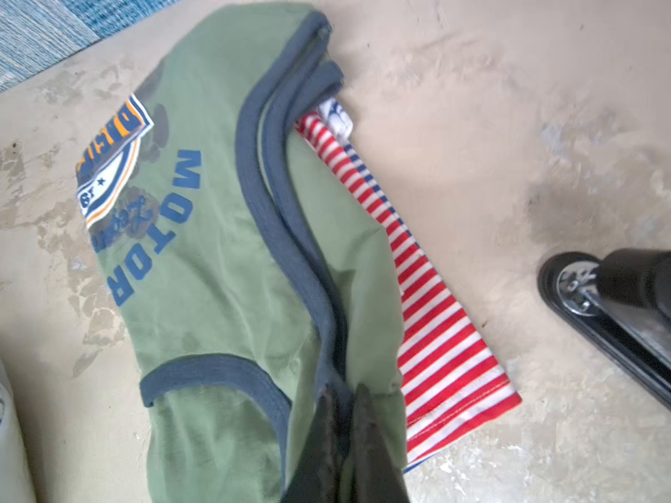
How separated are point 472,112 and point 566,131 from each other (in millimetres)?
61

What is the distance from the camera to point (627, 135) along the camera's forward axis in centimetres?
17.2

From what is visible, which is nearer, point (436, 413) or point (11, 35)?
point (436, 413)

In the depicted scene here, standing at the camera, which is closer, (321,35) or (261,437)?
(261,437)

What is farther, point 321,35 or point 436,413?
point 321,35

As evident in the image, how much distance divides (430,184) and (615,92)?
0.127 m

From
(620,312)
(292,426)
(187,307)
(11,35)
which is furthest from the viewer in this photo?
(11,35)

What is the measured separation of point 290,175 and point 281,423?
0.141m

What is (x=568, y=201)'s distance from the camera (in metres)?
0.175

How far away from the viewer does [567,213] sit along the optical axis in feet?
0.570

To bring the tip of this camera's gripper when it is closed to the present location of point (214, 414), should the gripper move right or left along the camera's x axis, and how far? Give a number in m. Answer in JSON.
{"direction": "left", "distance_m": 0.080}

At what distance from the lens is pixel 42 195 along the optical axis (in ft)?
1.054

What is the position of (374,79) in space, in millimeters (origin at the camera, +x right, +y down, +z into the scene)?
(32, -129, 226)

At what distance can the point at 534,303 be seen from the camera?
170mm

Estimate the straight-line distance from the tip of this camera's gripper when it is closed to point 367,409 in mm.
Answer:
15

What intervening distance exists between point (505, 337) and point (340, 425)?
138 mm

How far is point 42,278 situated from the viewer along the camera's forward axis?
0.299 meters

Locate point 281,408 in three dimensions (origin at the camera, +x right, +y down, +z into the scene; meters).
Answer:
(-0.031, 0.086, 0.168)

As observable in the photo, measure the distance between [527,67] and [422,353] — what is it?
0.200 m

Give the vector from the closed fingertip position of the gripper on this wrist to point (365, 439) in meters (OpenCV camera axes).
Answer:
(0.004, -0.005, -0.023)

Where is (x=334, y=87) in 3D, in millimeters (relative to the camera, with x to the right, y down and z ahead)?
(-1, -111, 205)

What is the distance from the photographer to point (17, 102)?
0.364m

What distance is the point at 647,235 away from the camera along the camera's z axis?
0.524 feet

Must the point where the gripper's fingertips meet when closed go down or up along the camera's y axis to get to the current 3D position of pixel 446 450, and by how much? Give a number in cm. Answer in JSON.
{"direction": "down", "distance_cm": 6.5}

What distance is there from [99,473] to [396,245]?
0.988ft

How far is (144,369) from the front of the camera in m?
0.209

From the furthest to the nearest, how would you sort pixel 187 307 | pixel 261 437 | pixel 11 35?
pixel 11 35 → pixel 187 307 → pixel 261 437
